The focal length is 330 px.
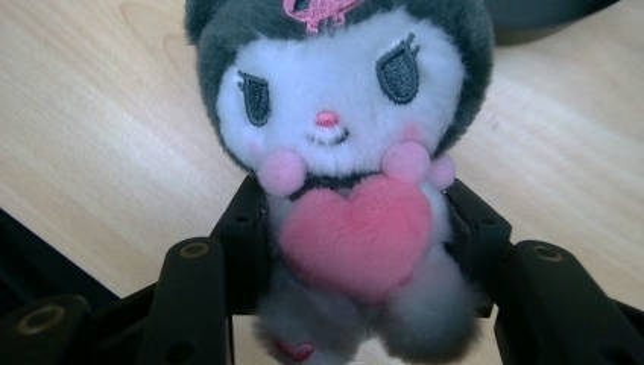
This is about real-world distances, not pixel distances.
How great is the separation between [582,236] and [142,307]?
0.716ft

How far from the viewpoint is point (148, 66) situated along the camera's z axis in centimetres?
18.3

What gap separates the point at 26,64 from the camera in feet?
0.606

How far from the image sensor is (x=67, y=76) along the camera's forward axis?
185 millimetres

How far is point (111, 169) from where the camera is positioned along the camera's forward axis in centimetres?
18.9

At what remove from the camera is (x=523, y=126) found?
0.180 metres

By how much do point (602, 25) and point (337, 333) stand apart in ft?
0.694

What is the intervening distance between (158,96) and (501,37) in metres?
0.183

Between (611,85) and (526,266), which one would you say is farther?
(611,85)

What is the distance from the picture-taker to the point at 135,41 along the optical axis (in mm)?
182

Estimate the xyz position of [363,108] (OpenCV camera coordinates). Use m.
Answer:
(0.009, -0.016, 0.072)

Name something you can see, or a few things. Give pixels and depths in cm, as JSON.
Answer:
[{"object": "plush toy", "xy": [345, 166], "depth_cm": 7.5}]

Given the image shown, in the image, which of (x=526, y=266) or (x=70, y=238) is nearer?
(x=526, y=266)

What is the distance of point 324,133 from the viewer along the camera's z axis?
0.074 metres

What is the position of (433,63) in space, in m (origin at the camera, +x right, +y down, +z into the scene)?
(0.024, -0.026, 0.071)

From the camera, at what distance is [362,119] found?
0.239 ft

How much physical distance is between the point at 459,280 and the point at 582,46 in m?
0.175
